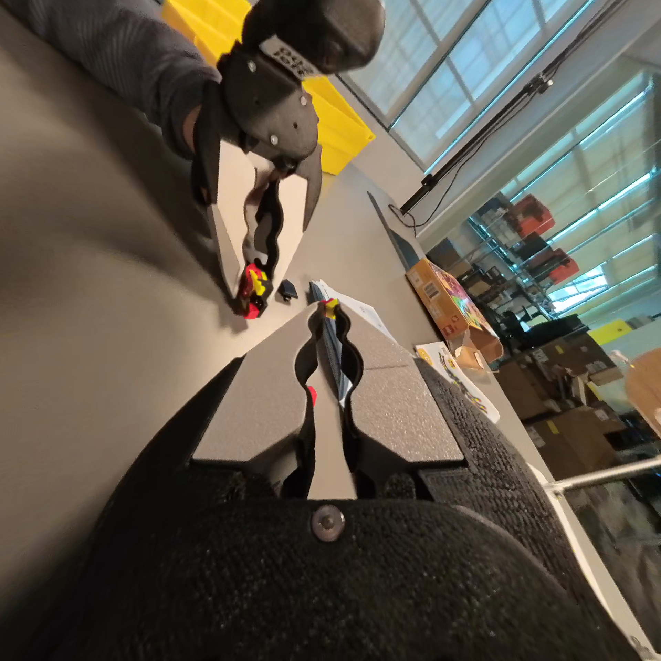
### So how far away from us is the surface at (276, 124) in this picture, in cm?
19.5

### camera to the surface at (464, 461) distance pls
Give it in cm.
6.4

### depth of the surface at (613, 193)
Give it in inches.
161.0

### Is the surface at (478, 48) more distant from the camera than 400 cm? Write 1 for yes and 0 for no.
0

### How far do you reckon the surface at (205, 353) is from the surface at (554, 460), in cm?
284.8

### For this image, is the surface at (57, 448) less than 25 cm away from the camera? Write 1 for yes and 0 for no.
1

